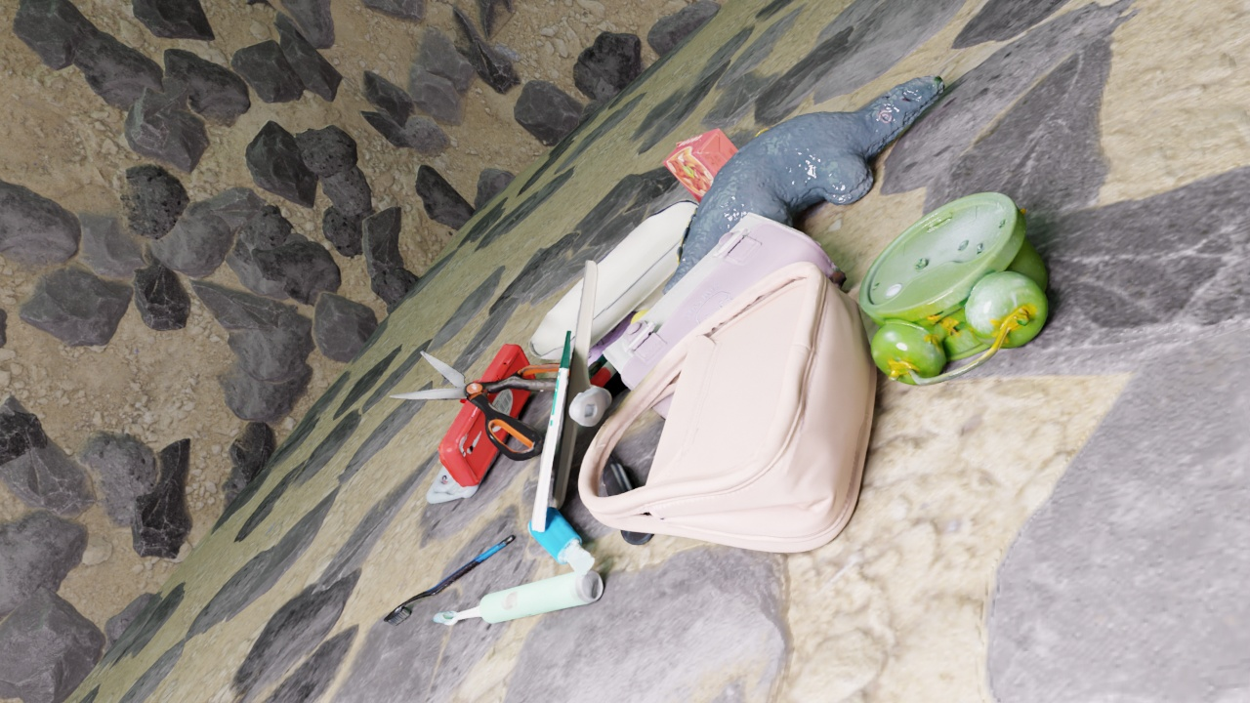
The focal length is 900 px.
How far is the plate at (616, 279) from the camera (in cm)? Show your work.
Edges: (537, 356), (696, 204)
True span ≈ 26.4 cm
Apparent span = √((696 − 537)² + (356 − 204)²) = 220 px
Distance = focal length × true span / apparent span = 900 × 26.4 / 220 = 108.0 cm
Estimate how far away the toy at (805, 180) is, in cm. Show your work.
Edges: (666, 289), (943, 81)
True span ≈ 35.7 cm
Apparent span = √((943 − 666)² + (289 − 81)²) = 346 px
Distance = focal length × true span / apparent span = 900 × 35.7 / 346 = 92.9 cm
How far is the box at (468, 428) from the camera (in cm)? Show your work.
Edges: (519, 345), (431, 504)
True span ≈ 23.1 cm
Apparent span = √((519 − 431)² + (504 − 345)²) = 182 px
Distance = focal length × true span / apparent span = 900 × 23.1 / 182 = 114.2 cm
